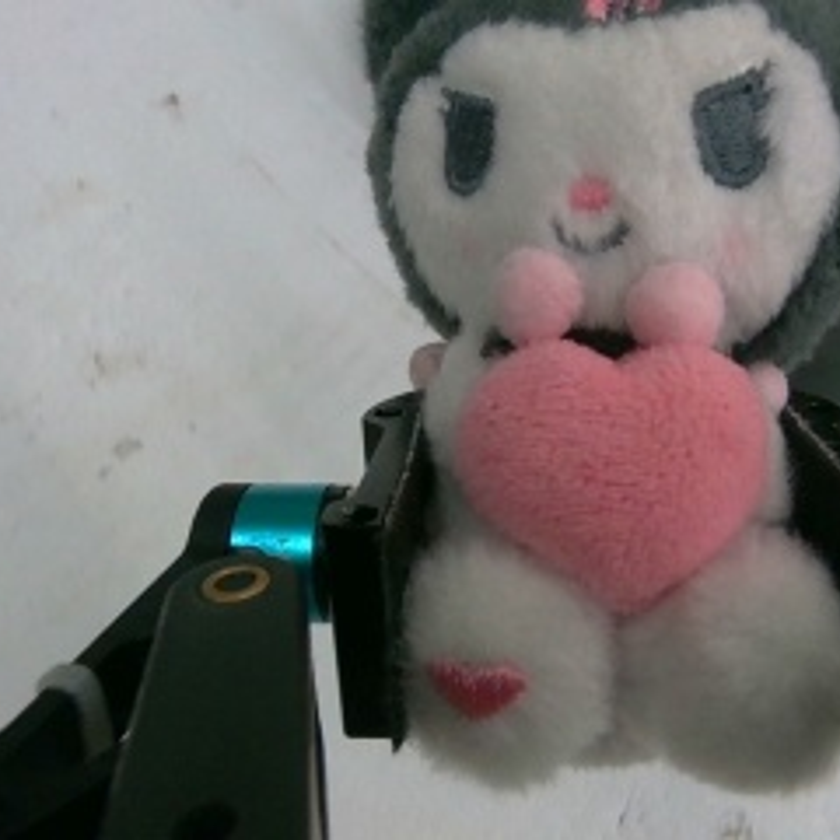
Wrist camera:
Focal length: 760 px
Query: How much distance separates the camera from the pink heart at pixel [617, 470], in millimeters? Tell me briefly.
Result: Along the camera's viewing axis, the pink heart at pixel [617, 470] is 74 millimeters out.
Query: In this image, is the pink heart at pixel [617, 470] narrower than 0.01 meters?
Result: No
